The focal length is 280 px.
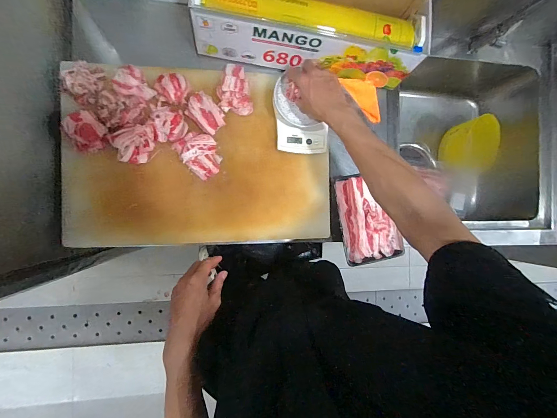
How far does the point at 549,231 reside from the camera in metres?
0.882

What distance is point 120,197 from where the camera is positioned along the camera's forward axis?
1.975ft

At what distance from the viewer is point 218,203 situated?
63.3 cm

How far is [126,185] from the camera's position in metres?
0.605

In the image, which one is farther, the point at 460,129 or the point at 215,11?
the point at 460,129

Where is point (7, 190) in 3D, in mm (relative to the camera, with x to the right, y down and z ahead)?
(-486, -33, 498)

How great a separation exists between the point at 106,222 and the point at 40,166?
0.166m

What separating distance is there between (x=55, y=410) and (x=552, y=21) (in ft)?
8.310

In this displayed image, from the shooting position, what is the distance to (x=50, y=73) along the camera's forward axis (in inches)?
23.16

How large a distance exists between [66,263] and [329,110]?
26.51 inches

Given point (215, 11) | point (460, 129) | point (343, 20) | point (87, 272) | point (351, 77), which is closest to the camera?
point (215, 11)

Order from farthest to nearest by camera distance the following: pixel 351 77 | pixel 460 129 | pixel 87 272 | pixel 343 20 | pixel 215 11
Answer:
pixel 87 272
pixel 460 129
pixel 351 77
pixel 343 20
pixel 215 11

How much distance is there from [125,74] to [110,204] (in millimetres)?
271

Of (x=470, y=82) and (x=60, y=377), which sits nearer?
(x=470, y=82)

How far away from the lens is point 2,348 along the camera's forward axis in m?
1.271

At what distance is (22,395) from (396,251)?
182.9 centimetres

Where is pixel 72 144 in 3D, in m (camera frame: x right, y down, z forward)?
(-0.425, -0.132, 0.572)

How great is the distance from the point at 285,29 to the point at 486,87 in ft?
3.046

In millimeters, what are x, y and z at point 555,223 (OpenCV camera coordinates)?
(868, 46, 868)

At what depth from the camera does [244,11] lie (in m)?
0.544

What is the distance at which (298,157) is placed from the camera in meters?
0.666

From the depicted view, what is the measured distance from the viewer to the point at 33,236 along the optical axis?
54.3 cm

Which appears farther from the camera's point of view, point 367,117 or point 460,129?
point 460,129
